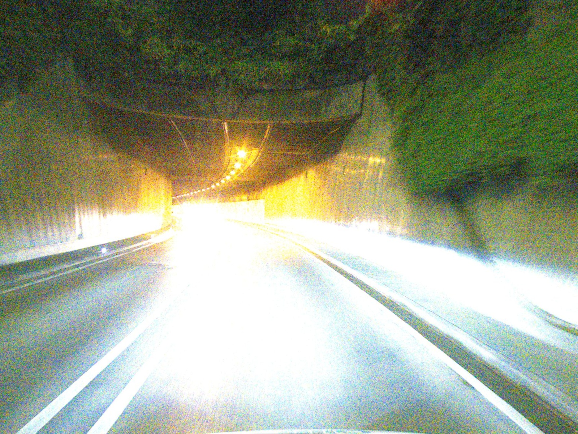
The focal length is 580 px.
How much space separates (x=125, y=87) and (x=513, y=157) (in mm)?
16331

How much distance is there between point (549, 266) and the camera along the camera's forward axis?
695 centimetres

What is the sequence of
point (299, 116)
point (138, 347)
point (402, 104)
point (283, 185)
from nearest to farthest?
point (138, 347), point (402, 104), point (299, 116), point (283, 185)

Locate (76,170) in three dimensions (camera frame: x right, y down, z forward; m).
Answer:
(-6.89, -1.43, 18.98)

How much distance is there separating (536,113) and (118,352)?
204 inches

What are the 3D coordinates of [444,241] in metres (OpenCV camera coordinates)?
(2.88, 0.44, 10.77)

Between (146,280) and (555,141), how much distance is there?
31.6ft

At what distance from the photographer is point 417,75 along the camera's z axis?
1274 centimetres

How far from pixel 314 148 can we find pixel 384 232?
52.0 ft

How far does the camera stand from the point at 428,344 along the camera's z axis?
278 inches

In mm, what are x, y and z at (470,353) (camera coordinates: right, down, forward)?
(2066, 1486, 6640)

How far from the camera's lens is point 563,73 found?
19.2 ft

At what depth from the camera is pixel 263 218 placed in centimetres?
6218

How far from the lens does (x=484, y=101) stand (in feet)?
26.1

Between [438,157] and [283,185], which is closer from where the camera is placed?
[438,157]

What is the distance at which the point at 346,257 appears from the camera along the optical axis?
19.8 meters

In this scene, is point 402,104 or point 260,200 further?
point 260,200

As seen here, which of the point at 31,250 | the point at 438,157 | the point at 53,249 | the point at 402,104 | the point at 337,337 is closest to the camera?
the point at 337,337

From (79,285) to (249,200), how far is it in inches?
2482

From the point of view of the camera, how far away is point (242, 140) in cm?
2936

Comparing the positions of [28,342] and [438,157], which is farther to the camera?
[438,157]

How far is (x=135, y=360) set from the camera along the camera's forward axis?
6098 millimetres

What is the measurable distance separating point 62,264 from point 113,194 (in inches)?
392
